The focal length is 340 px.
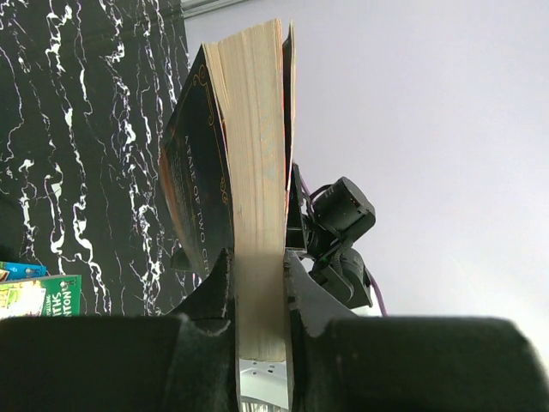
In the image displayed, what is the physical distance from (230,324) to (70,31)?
0.590 meters

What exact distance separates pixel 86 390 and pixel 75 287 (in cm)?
44.5

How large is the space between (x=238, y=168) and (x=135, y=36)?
25.62 inches

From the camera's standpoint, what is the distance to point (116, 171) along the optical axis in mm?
556

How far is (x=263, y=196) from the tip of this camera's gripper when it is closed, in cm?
3.2

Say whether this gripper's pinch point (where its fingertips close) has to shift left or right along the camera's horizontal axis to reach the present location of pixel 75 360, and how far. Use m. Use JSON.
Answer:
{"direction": "left", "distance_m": 0.017}

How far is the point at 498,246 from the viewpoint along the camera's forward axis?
718 millimetres

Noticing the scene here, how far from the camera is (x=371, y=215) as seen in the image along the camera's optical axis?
0.402 m

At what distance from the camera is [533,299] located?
713mm

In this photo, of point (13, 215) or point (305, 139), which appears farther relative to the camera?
point (305, 139)

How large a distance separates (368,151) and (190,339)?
77.0 centimetres

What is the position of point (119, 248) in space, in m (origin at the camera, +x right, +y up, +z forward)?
(-0.257, -0.065, 0.549)

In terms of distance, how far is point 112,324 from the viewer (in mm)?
33

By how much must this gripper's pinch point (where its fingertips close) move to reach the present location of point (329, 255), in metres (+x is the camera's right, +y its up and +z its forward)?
(0.069, -0.038, 0.270)

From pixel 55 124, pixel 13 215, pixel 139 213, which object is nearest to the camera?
pixel 13 215

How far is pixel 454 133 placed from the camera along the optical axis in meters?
0.715

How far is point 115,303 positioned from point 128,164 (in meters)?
0.236

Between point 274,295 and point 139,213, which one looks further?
point 139,213

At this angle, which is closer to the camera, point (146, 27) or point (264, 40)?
point (264, 40)

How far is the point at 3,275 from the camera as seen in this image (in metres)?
0.346

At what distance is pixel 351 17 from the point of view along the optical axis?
744 mm

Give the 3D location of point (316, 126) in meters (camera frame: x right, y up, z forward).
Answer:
(0.097, 0.195, 0.789)

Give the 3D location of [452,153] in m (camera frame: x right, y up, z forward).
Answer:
(0.383, 0.121, 0.720)

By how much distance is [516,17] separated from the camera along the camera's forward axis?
0.662m

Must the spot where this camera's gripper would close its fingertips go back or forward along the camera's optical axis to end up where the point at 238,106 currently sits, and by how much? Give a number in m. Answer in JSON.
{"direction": "back", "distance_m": 0.025}

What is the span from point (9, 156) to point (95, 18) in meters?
0.292

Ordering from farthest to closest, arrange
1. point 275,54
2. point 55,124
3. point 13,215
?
1. point 55,124
2. point 13,215
3. point 275,54
